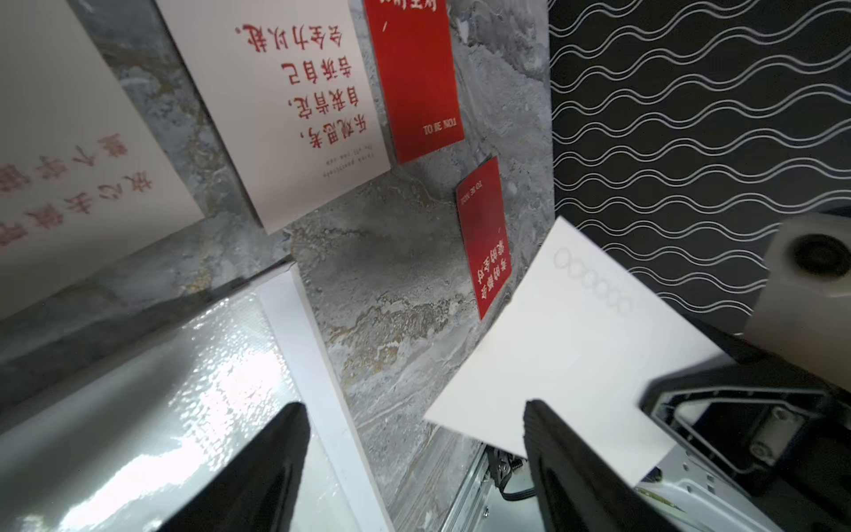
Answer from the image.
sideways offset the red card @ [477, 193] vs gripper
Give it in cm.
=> right by 6
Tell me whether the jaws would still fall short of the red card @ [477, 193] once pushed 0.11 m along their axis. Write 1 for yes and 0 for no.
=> 1
